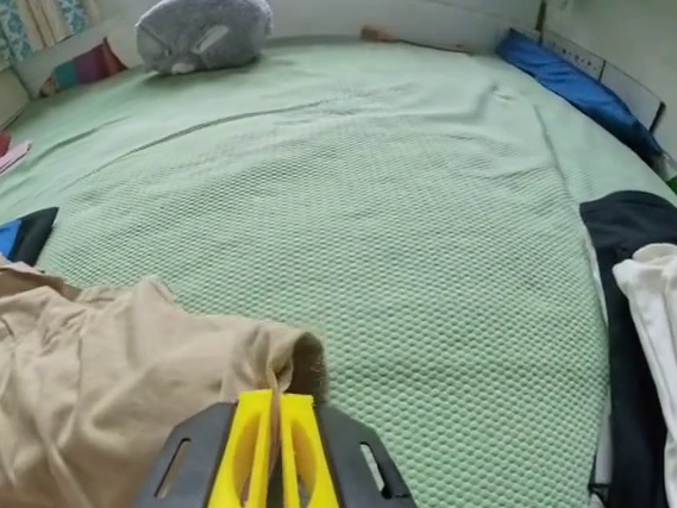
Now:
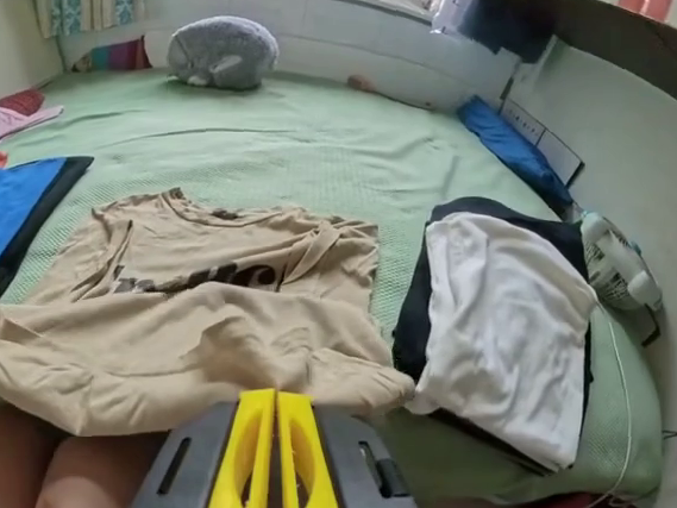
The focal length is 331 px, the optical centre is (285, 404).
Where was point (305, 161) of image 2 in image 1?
[365, 144]
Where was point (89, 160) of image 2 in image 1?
[53, 211]
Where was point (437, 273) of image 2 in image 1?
[665, 389]
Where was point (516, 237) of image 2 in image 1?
out of view
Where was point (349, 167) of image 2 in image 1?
[430, 144]
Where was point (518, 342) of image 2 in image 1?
out of view
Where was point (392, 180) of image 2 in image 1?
[494, 158]
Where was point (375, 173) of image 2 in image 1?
[468, 149]
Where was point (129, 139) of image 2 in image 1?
[105, 164]
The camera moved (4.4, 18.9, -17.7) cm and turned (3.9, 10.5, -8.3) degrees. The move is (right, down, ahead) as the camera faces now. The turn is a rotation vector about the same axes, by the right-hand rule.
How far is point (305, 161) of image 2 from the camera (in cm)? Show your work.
Match in image 1: (365, 144)
Lens distortion: too large to triangulate
Depth ~ 56.8 cm
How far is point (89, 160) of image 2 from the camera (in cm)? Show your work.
Match in image 1: (53, 211)
Lens distortion: too large to triangulate
Depth ~ 48.4 cm
